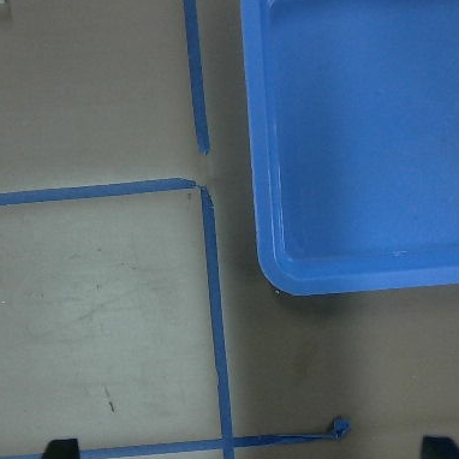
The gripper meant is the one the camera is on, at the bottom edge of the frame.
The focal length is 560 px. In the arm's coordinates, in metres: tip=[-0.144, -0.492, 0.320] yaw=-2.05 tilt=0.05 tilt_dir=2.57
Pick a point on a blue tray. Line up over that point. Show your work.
Blue tray: at (418, 90)
Spot straight below the gripper: (226, 250)
Gap right in the picture ≈ 0.160 m
Gap up in the picture ≈ 0.135 m
Picture right, in the arm's axes = (cos(yaw), sin(yaw)) = (cos(-2.05), sin(-2.05)) = (-0.461, -0.887)
Picture up, in the arm's axes = (-sin(yaw), cos(yaw)) = (0.887, -0.461)
Move = gap right · picture right + gap up · picture up = 0.160 · (-0.461, -0.887) + 0.135 · (0.887, -0.461) = (0.046, -0.204) m
Goal = tip + move = (-0.144, -0.492) + (0.046, -0.204) = (-0.098, -0.696) m
Length of the move = √(0.046² + (-0.204)²) = 0.209 m
Lined up already (within 0.02 m)? 0.209 ≥ 0.02, so no
